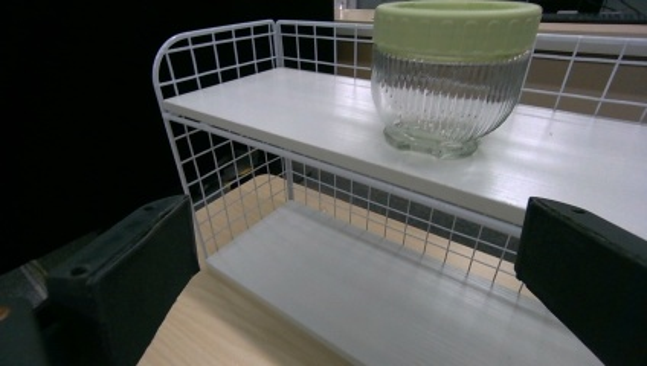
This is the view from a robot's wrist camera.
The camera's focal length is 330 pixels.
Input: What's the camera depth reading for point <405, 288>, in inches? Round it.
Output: 14
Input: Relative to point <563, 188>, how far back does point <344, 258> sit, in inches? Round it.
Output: 9
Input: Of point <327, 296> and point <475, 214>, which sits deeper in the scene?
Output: point <327, 296>
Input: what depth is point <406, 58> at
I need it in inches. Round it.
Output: 6
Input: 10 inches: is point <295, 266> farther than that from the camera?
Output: Yes.
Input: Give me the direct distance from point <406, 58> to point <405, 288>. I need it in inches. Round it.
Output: 10
